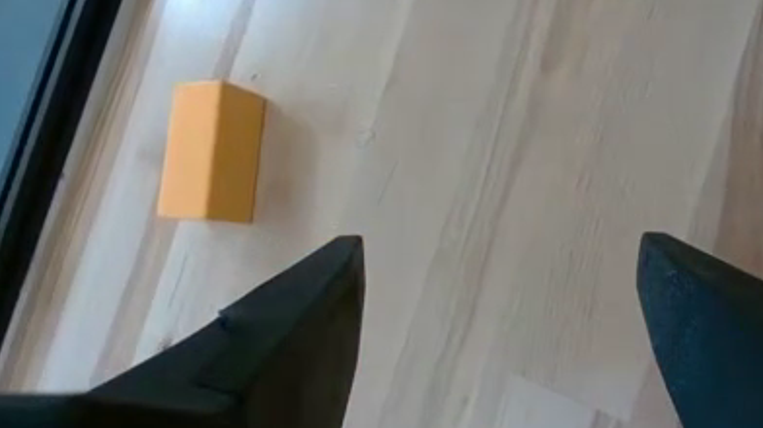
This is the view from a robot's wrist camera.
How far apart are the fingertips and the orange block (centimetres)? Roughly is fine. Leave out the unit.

19

